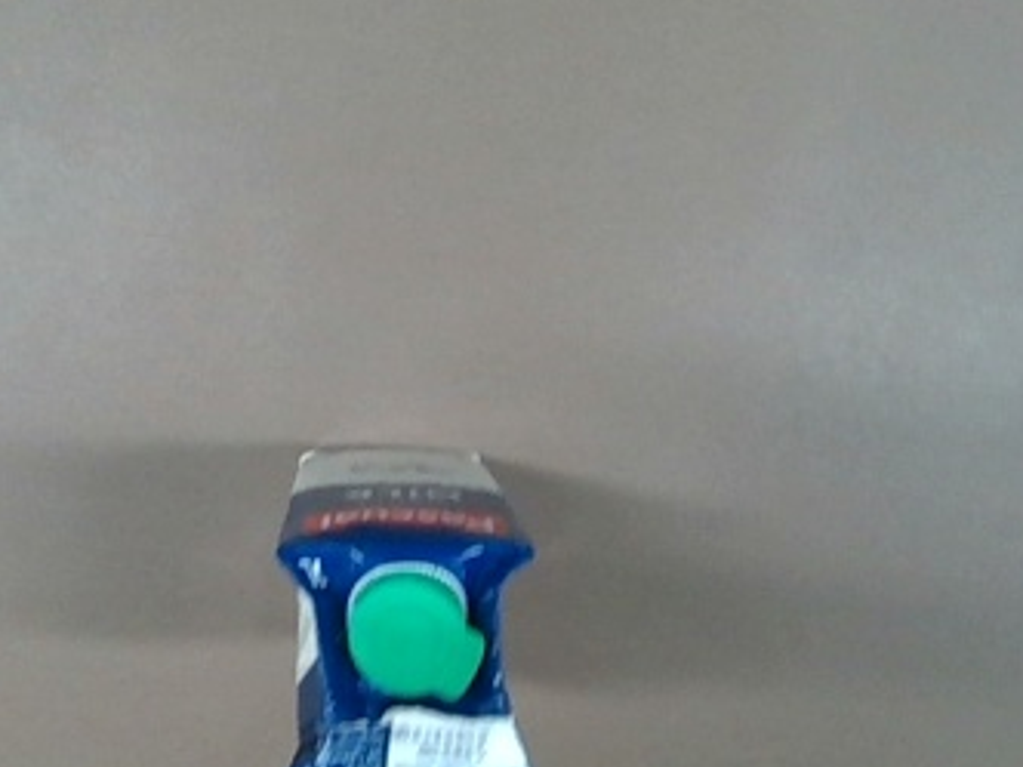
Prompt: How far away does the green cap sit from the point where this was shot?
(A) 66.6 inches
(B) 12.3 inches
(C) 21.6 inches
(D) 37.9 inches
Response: B

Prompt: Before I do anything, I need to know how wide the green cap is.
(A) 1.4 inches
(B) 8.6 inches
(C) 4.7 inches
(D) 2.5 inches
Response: A

